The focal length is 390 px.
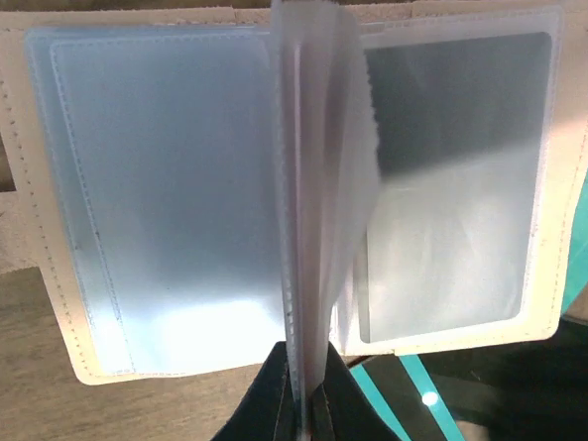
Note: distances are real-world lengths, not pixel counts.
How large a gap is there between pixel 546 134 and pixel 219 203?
0.098 m

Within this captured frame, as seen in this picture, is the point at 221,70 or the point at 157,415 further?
the point at 157,415

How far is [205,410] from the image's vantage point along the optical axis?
136mm

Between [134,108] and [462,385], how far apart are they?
0.481 ft

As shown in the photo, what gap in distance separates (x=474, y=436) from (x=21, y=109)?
0.194 m

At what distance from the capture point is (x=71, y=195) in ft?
0.347

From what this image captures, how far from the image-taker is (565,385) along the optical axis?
0.153m

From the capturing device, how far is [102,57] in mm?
95

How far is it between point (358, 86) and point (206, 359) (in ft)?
0.311

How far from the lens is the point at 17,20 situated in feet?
0.293

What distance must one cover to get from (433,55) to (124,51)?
0.079 m

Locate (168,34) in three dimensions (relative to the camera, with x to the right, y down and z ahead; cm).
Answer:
(-3.1, -4.6, 9.5)

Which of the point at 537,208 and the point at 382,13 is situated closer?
the point at 382,13

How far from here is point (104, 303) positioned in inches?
4.61

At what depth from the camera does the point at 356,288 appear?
0.124 metres

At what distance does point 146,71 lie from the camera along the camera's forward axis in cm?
9.7

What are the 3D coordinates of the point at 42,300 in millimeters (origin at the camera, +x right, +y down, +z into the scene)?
(-74, 24, 115)

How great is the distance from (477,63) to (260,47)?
5.8cm

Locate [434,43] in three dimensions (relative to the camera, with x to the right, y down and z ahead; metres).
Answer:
(0.037, -0.047, 0.101)

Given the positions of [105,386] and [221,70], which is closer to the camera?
[221,70]

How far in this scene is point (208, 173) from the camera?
10.7 cm
